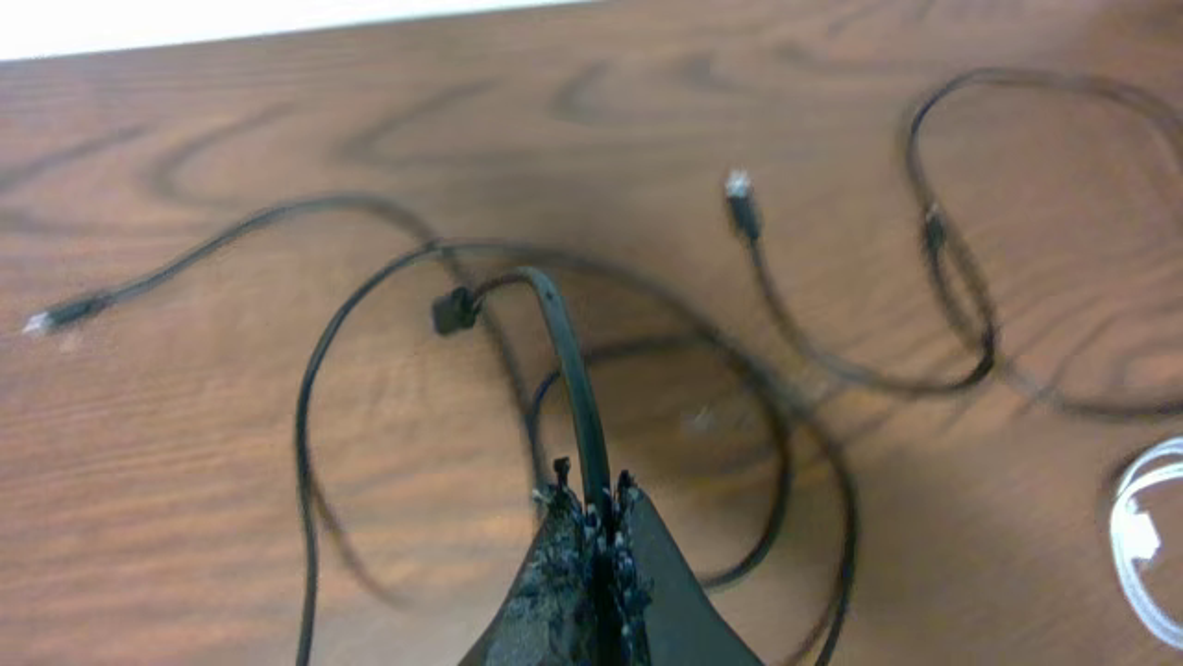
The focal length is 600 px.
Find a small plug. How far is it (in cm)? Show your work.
Position in the image: (453, 308)
Opposite edges: (434, 323), (475, 302)
Size in the image = √((475 - 434)² + (323 - 302)²) = 46 px
True size ≈ 2.5 cm
Distance = focal length · true size / size in the image = 600 · 2.5 / 46 = 32.6 cm
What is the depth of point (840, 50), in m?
0.434
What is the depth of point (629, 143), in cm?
38.1
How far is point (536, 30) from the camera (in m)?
0.408
